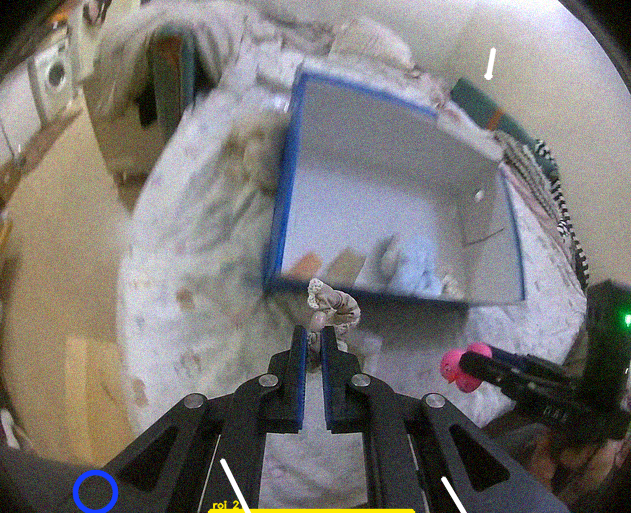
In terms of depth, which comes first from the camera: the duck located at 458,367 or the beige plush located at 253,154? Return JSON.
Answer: {"value": "duck"}
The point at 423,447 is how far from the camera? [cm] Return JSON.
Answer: {"value_cm": 5.4}
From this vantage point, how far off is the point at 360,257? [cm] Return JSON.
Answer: {"value_cm": 31.1}
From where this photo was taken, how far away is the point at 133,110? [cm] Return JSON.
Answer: {"value_cm": 48.4}
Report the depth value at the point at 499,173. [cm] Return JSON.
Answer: {"value_cm": 29.1}
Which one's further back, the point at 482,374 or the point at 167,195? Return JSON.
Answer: {"value": "point at 167,195"}
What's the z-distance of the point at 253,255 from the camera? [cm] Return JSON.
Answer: {"value_cm": 28.1}
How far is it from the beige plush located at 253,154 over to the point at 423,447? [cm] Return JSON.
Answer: {"value_cm": 34.2}
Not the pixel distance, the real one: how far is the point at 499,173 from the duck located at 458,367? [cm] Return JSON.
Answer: {"value_cm": 32.8}
